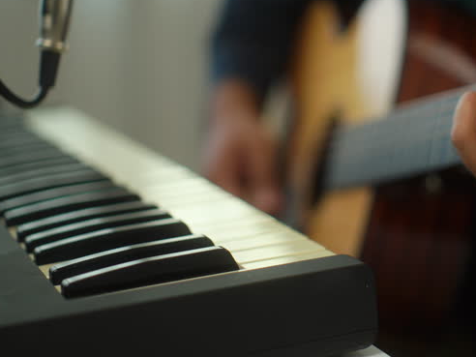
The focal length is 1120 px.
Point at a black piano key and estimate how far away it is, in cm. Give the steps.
Location: (151, 272)
Opposite edges: (60, 287), (232, 258)
Apparent size = √((232 - 60)² + (287 - 258)²) = 174 px
Actual size ≈ 8.7 cm
Distance = focal length × actual size / apparent size = 1120 × 8.7 / 174 = 56.0 cm
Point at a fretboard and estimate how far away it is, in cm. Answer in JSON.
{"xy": [395, 144], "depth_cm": 91.7}
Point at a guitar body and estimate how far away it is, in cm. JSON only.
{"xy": [397, 208], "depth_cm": 100.2}
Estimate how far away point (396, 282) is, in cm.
102.6
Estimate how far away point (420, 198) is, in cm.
99.7
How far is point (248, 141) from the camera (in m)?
1.33
